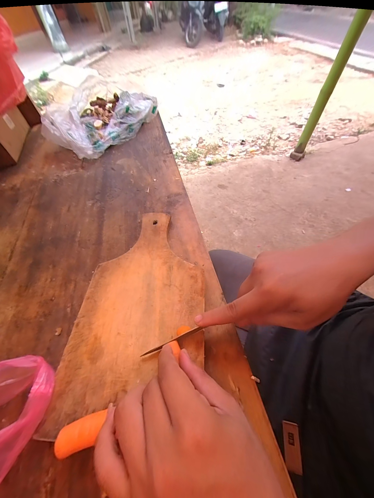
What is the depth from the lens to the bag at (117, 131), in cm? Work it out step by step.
Edges: (57, 144), (144, 93)
True span across the view ≈ 28.6 cm
Apparent span = √((144 − 57)² + (144 − 93)²) = 101 px
Focal length ≈ 180 px
Distance = focal length × true span / apparent span = 180 × 28.6 / 101 = 51.0 cm
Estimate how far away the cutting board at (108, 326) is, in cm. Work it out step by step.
Edges: (175, 255), (34, 438)
True span across the view ≈ 32.2 cm
Apparent span = √((175 − 34)² + (438 − 255)²) = 231 px
Distance = focal length × true span / apparent span = 180 × 32.2 / 231 = 25.1 cm
